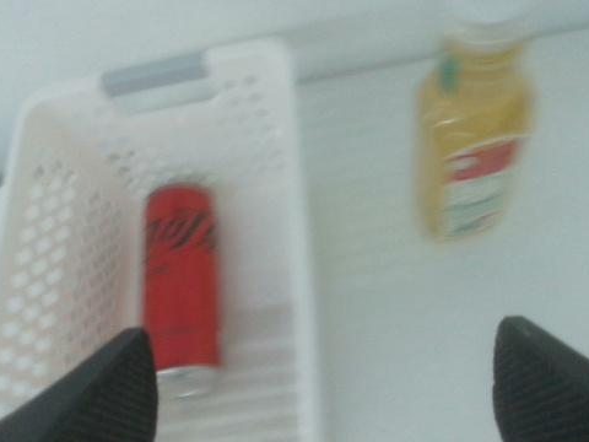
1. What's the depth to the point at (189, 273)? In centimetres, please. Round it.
About 38 cm from the camera.
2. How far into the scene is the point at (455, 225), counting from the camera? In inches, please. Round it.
15 in or so.
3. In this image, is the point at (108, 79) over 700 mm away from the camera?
no
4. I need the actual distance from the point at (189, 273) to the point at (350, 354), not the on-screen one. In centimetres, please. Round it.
I get 12 cm.
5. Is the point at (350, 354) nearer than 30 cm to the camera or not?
no
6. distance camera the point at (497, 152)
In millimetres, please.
The depth is 305 mm.
